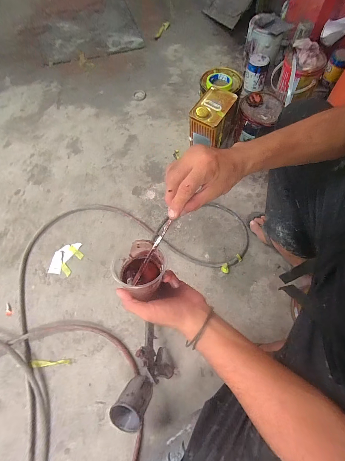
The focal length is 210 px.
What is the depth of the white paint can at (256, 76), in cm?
101.0
